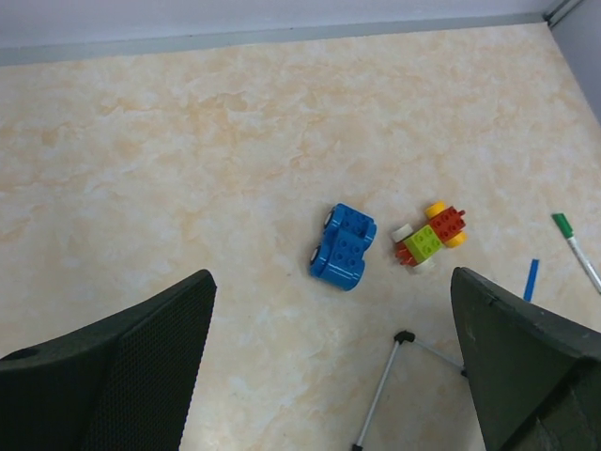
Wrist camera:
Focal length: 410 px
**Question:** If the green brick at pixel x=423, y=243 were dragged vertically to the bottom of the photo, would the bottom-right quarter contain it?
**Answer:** Yes

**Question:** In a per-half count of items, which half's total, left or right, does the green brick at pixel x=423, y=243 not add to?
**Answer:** Left

